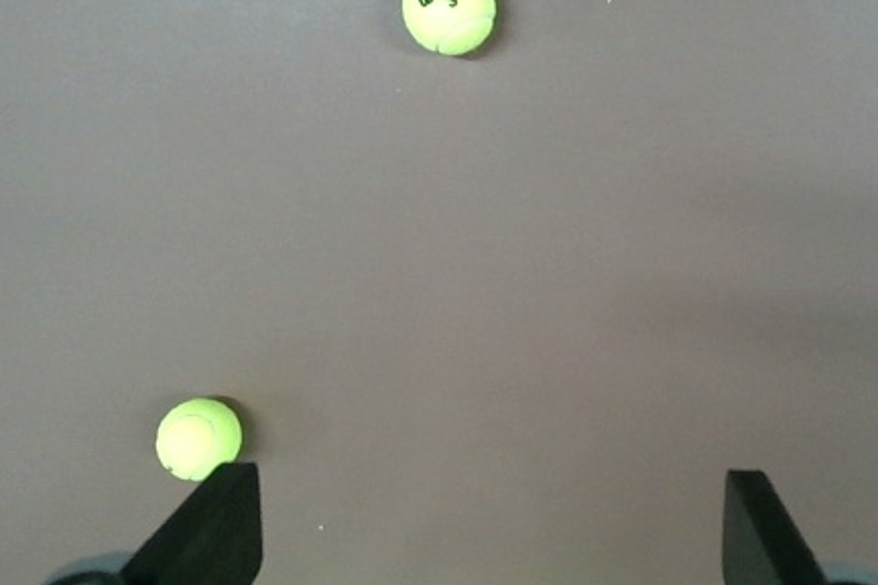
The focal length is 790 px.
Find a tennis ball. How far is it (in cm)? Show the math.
Position in the image: (448, 5)
Edges: (403, 9), (494, 9)
Size in pixels = 494 - 403 = 91 px
True size ≈ 6.7 cm
Depth = focal length × true size / size in pixels = 790 × 6.7 / 91 = 58.2 cm
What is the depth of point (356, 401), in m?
0.693
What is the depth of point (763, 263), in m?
0.654
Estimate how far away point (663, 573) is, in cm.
71.4
